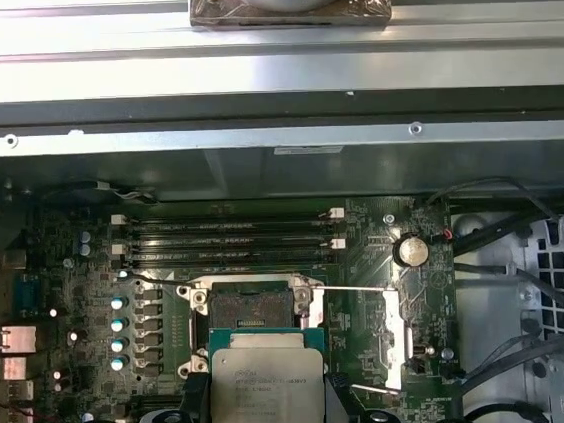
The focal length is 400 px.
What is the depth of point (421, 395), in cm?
26.9
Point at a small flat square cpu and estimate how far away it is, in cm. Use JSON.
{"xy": [267, 406], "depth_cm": 15.0}
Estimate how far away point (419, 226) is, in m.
0.278
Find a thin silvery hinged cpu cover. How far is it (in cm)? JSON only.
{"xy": [396, 336], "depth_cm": 22.8}
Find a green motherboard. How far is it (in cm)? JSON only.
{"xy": [74, 321], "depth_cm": 27.8}
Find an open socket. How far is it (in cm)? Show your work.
Location: (249, 309)
Endpoints: (207, 305), (293, 304)
Size in the image = sqrt((293 - 207)^2 + (305 - 304)^2) = 86 px
True size: about 5.9 cm
Depth = focal length * true size / size in the image = 400 * 5.9 / 86 = 27.4 cm
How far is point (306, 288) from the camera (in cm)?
27.1
